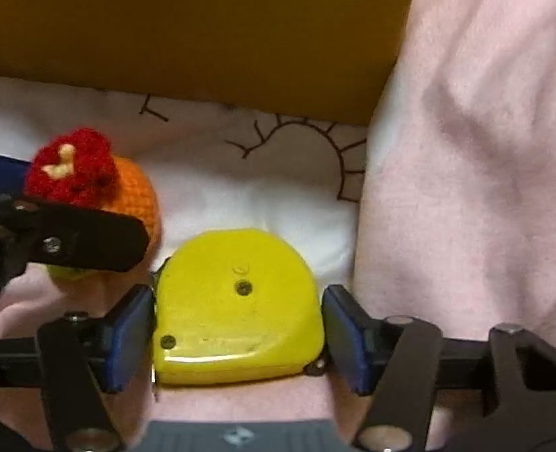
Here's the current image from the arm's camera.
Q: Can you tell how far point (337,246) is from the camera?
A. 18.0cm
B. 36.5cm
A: A
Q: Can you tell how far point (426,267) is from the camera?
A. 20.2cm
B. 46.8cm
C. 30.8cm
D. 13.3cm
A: D
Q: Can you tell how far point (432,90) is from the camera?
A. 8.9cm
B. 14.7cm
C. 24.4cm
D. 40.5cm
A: B
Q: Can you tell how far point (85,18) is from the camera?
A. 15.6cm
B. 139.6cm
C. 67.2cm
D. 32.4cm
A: A
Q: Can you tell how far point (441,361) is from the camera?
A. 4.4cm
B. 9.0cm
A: B
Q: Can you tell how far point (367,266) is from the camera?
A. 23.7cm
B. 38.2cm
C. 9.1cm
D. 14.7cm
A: D
